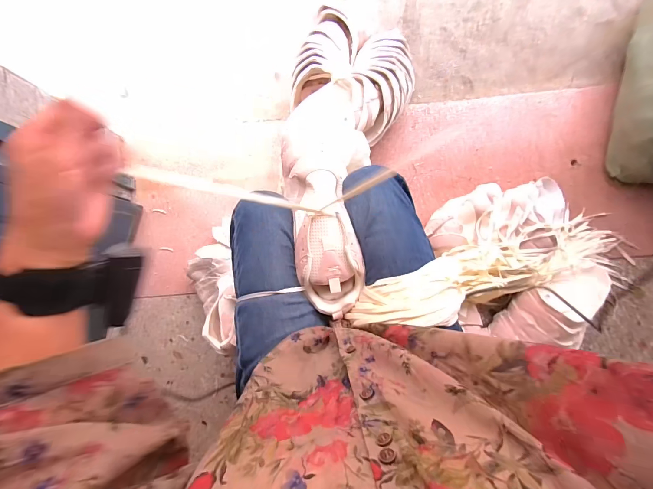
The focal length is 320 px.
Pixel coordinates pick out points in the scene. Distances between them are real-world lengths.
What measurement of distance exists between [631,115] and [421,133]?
0.539m

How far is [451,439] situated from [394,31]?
1024 mm

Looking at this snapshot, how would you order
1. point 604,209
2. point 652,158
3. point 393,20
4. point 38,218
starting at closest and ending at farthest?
point 38,218 < point 652,158 < point 604,209 < point 393,20

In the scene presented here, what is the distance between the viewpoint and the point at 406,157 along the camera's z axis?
3.043 ft

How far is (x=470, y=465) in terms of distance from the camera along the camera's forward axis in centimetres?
18.9

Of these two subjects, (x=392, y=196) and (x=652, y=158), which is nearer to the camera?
(x=392, y=196)

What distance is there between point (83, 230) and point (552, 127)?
114.8 cm

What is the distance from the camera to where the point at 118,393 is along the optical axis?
0.857 ft

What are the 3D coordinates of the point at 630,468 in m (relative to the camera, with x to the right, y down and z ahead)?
(0.170, 0.125, 0.175)

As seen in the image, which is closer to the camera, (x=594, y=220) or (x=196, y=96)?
(x=594, y=220)

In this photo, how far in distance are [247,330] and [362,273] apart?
18.9cm

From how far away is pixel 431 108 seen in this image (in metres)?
0.937

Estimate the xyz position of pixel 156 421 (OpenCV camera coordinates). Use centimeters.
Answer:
(-16.0, 16.7, 29.7)

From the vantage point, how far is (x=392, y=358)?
1.052ft

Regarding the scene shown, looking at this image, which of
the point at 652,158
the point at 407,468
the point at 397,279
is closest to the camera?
the point at 407,468

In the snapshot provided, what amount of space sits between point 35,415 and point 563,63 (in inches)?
55.49

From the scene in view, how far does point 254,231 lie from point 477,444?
1.189 feet

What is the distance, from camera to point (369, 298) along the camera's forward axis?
1.547 ft

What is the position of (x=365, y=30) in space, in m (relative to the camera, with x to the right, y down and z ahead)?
(0.108, -0.597, 0.882)

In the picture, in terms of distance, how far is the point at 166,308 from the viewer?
0.926 m

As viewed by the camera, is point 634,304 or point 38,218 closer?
point 38,218

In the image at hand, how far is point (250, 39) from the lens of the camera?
102.9cm

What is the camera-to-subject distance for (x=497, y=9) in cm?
96.7
